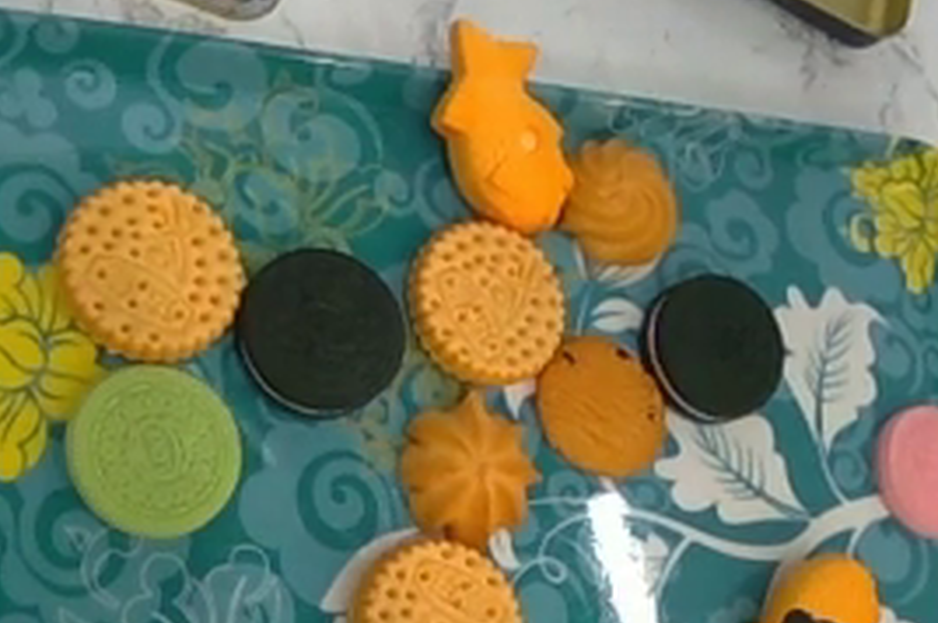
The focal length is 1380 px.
(1) If you convert top-origin pixel y to y-up coordinates using y' = height - y, which has the larger y', the black cookie at (x=316, y=327) or the pink cookie at (x=929, y=467)?
Solution: the black cookie
(2) If a flashlight at the pink cookie at (x=929, y=467) were aimed straight at the black cookie at (x=316, y=327), which way across the photo would its beam point, right or left?
Solution: left
(3) Which way should a wrist camera swing, right or left, to re-center its view from the pink cookie at (x=929, y=467) to the black cookie at (x=316, y=327)?
Solution: left
